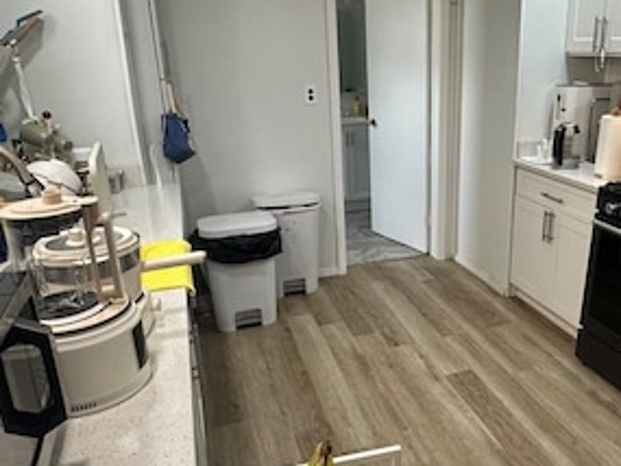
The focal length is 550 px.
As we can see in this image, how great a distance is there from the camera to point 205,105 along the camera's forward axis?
11.2 ft

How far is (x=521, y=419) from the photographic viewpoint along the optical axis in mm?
2196

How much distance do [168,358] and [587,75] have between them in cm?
275

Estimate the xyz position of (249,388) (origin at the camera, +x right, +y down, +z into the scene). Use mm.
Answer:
(-244, 709, 2626)

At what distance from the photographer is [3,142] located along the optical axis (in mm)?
2268

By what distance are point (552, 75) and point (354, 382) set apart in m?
1.98

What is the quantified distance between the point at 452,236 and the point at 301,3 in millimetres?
1839

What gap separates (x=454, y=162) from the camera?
12.2ft

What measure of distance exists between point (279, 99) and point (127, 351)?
2.54 m

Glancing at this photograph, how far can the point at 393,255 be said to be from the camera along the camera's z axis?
13.4 ft

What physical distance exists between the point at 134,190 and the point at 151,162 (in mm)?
303

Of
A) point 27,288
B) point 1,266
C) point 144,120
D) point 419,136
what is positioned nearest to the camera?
point 27,288

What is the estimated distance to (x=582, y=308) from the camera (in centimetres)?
246

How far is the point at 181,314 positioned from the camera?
1.53 m

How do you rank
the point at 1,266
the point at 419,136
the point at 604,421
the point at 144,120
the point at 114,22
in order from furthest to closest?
the point at 419,136
the point at 144,120
the point at 114,22
the point at 604,421
the point at 1,266

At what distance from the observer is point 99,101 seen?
262 centimetres

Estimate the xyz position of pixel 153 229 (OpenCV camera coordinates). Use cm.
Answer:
(-53, -1, 215)

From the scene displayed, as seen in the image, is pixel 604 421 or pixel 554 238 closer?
pixel 604 421

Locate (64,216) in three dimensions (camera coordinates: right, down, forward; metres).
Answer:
(-0.50, -0.04, 1.30)

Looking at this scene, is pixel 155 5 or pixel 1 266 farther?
pixel 155 5

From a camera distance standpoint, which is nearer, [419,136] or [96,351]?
[96,351]

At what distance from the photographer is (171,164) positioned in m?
3.16

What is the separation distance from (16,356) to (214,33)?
272 centimetres
